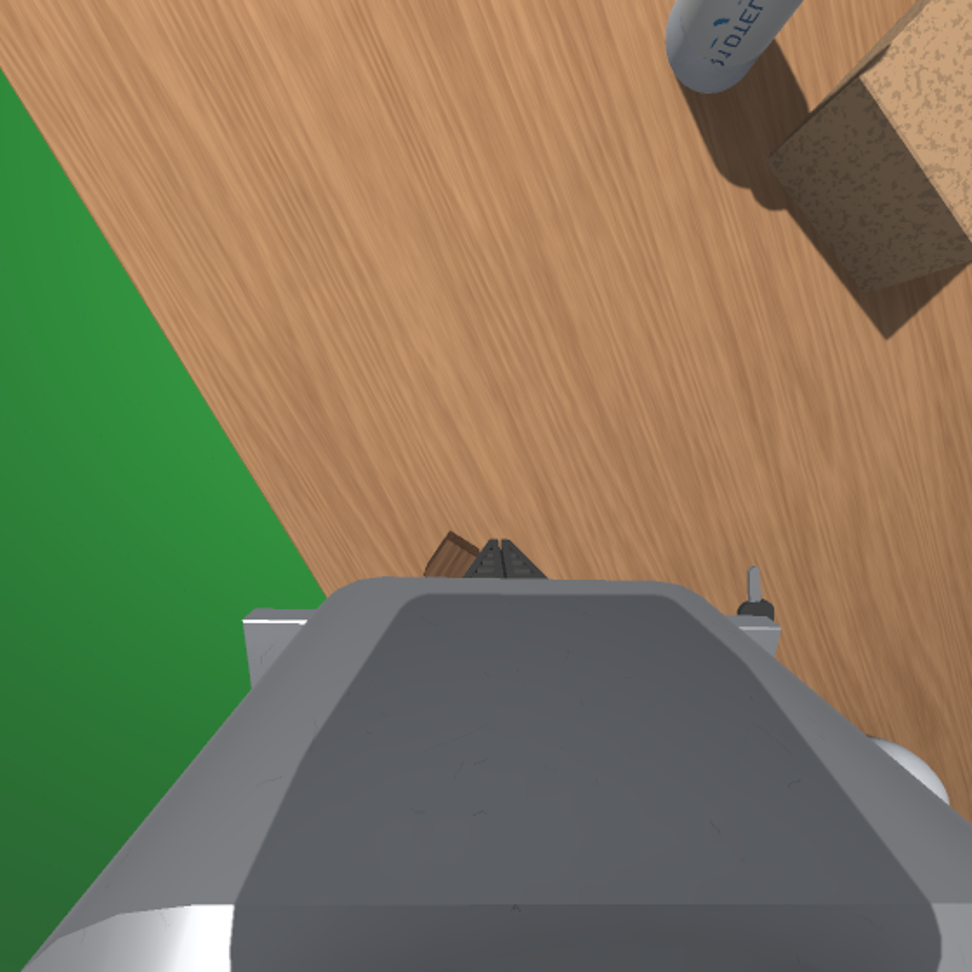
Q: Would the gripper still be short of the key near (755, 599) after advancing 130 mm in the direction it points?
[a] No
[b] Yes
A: a
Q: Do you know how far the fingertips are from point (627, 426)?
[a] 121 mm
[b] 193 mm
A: a
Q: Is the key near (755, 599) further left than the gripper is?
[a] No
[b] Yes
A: a
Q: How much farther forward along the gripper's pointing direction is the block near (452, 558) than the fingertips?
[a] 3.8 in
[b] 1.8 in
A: b
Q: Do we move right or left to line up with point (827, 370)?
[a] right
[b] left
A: a
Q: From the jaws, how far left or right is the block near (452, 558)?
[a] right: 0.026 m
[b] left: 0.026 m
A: b
